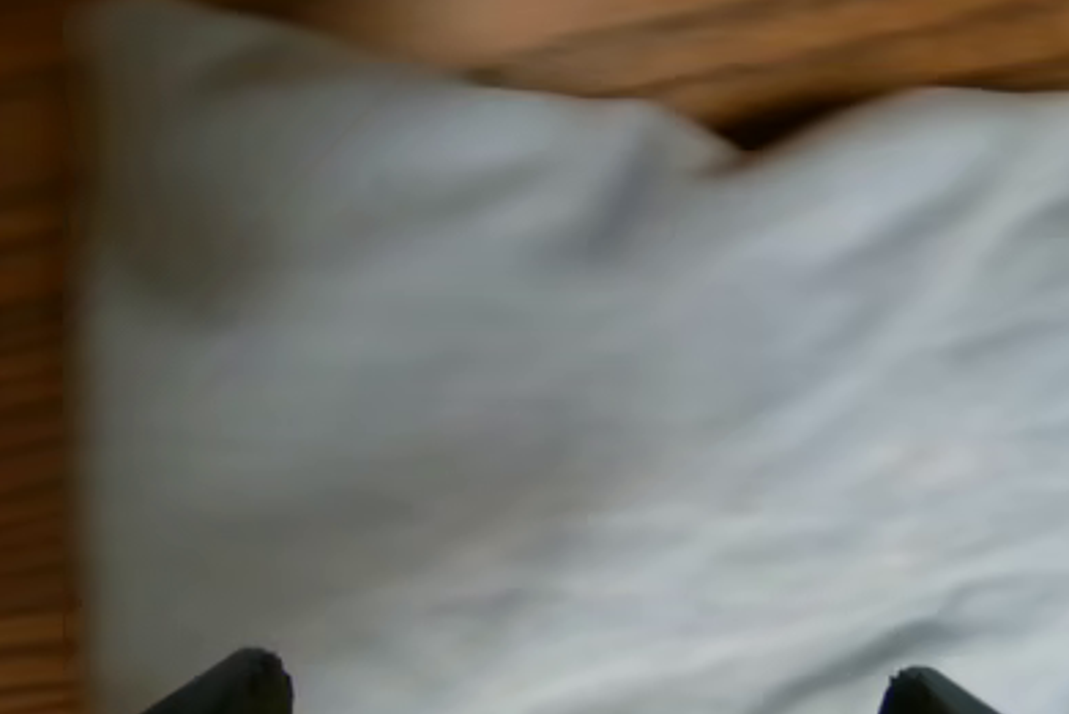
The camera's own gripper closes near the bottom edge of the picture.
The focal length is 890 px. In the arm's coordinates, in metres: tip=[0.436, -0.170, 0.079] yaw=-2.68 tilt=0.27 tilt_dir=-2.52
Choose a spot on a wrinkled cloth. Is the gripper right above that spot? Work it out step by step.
Wrinkled cloth: pixel (621, 430)
Going straight down, the gripper lands at: (488, 433)
Error right in the picture ≈ 0.023 m
Error up in the picture ≈ -0.001 m
Picture right, in the arm's axes = (cos(yaw), sin(yaw)) = (cos(-2.68), sin(-2.68)) = (-0.895, -0.445)
Picture up, in the arm's axes = (-sin(yaw), cos(yaw)) = (0.445, -0.895)
Move = error right × picture right + error up × picture up = 0.023 × (-0.895, -0.445) + (-0.001) × (0.445, -0.895) = (-0.021, -0.009) m
Goal = tip + move = (0.436, -0.170) + (-0.021, -0.009) = (0.415, -0.179) m
Distance to move = √((-0.021)² + (-0.009)²) = 0.023 m
Lined up (within 0.02 m)? 0.023 ≥ 0.02, so no
